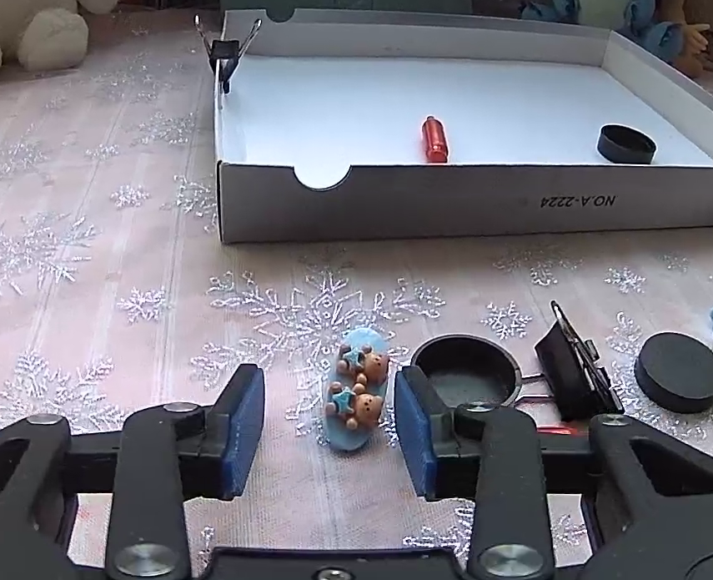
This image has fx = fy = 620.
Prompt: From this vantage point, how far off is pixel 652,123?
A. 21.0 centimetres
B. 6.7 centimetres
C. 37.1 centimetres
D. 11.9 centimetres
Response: C

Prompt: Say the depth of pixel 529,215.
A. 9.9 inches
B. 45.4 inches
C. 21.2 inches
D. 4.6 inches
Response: A

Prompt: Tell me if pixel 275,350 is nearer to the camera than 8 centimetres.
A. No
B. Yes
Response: A

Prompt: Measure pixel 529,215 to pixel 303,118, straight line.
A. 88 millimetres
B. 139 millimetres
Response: B

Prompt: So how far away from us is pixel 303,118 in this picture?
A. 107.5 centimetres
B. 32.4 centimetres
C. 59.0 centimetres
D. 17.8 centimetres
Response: B

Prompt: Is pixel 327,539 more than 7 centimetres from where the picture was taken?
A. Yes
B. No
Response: A

